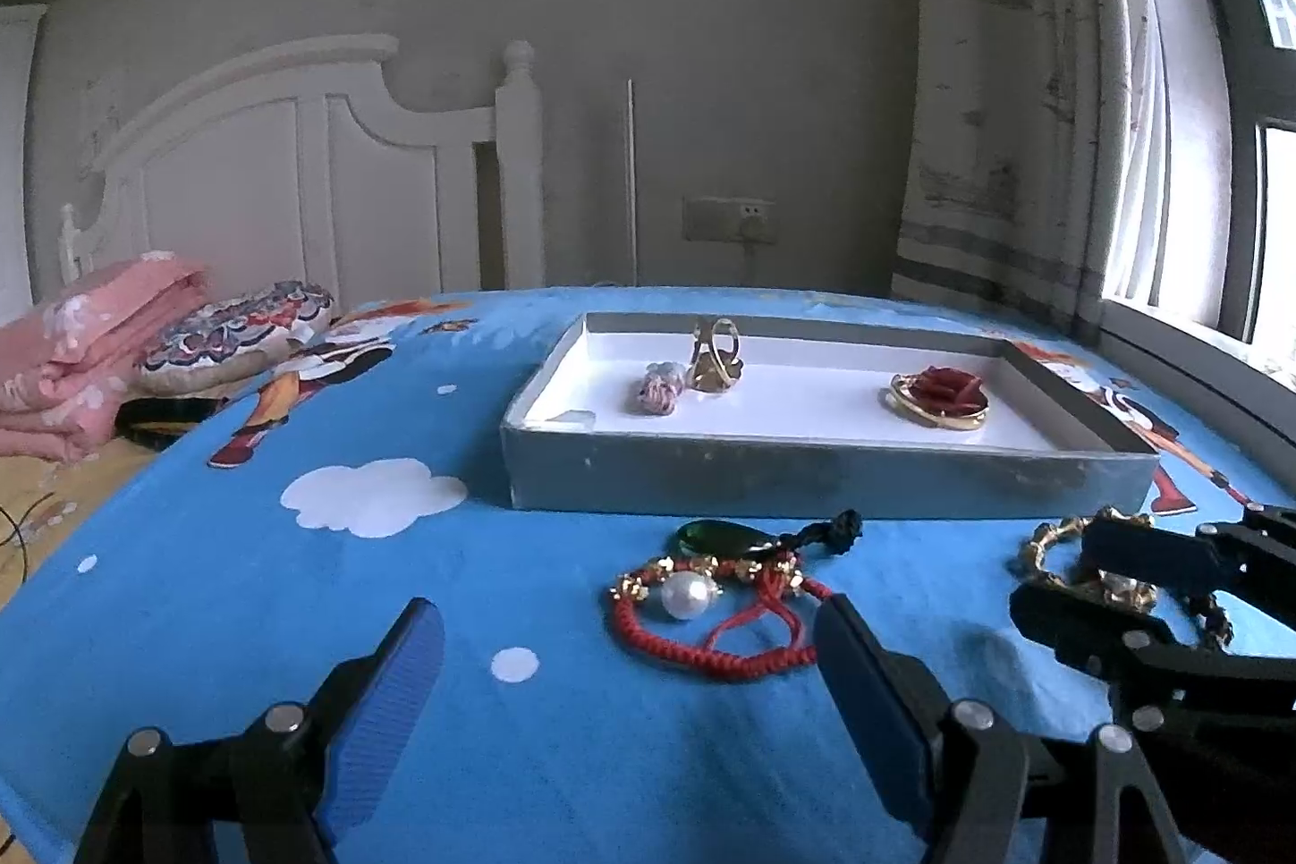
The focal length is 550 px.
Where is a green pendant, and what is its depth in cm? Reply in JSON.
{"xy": [703, 537], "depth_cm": 17.8}
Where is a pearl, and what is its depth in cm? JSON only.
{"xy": [688, 593], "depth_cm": 14.9}
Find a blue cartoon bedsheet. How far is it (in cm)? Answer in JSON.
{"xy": [604, 843], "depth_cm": 9.3}
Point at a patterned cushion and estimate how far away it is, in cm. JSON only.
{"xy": [236, 339], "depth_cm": 62.5}
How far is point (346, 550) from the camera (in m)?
0.179
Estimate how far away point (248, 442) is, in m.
0.261
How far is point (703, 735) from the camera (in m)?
0.118
